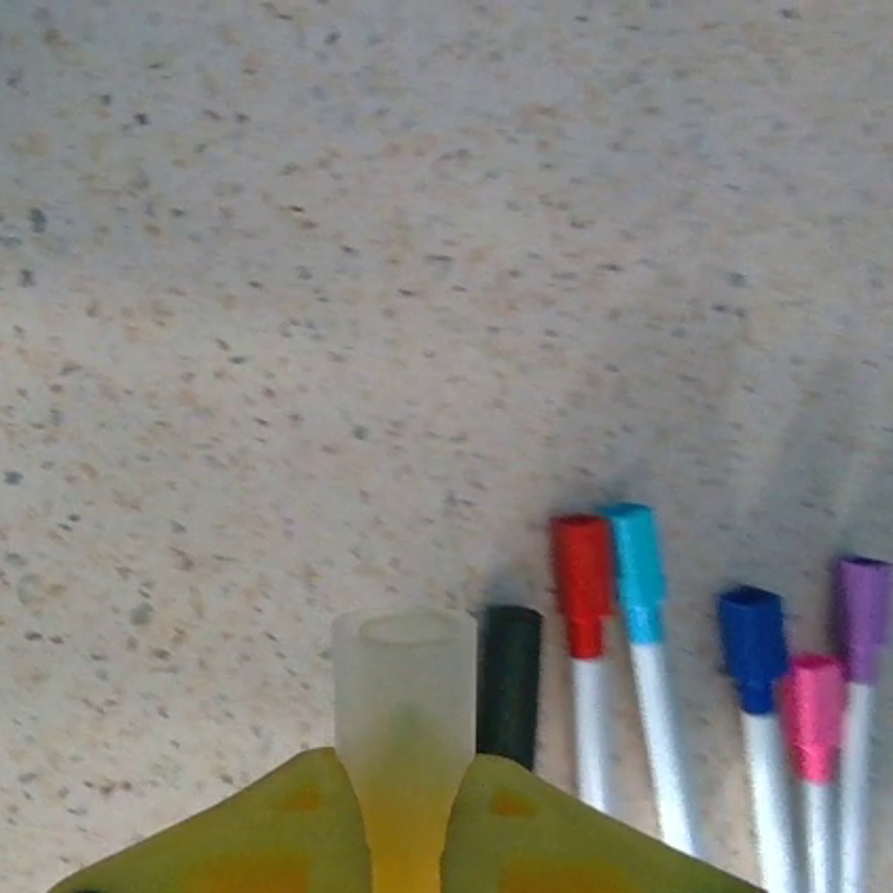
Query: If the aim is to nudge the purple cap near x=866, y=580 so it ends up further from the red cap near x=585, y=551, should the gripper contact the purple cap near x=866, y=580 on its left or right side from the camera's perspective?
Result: left
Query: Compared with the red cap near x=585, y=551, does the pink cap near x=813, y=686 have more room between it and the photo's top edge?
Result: yes
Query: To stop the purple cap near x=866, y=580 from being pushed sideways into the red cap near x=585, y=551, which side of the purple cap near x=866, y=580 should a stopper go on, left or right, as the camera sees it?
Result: left
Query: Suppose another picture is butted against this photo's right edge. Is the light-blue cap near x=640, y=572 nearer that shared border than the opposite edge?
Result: yes
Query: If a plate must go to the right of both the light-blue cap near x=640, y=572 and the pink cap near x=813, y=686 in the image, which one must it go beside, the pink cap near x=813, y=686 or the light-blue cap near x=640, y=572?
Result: the pink cap
